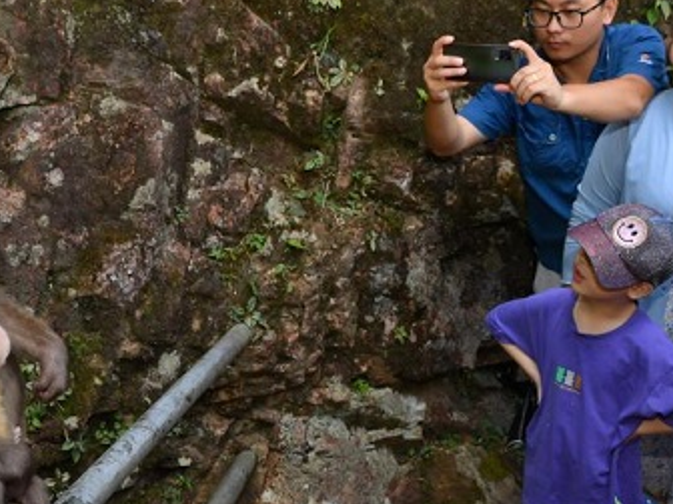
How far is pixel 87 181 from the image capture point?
3686 millimetres

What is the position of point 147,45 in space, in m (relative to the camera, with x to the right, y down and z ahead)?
(-0.76, -0.83, 3.87)

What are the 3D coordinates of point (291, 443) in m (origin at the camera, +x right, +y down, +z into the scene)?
(-0.20, 0.87, 4.24)

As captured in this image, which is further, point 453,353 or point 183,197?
point 453,353

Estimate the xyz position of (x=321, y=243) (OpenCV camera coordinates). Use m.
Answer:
(-0.07, -0.04, 4.28)

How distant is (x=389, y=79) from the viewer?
14.5 feet

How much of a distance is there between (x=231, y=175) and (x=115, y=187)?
1.79ft

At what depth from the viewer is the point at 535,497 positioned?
348 cm

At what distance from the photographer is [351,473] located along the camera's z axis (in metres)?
4.33

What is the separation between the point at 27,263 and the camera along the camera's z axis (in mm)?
3572

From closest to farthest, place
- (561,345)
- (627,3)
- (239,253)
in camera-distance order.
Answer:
1. (561,345)
2. (239,253)
3. (627,3)

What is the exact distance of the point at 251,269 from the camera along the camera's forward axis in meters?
4.12

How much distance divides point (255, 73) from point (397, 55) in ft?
2.35

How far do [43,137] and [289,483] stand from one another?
182 cm

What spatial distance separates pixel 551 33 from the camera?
3728 millimetres

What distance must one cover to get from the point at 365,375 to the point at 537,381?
3.77 feet

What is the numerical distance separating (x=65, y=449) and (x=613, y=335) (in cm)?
212

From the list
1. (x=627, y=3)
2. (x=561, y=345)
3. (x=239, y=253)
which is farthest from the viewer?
(x=627, y=3)

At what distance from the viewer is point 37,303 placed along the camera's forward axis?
3.61 meters

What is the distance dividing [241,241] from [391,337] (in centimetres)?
89

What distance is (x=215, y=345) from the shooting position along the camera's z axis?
360 cm

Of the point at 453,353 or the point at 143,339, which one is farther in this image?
the point at 453,353

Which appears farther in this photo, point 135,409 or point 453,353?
point 453,353
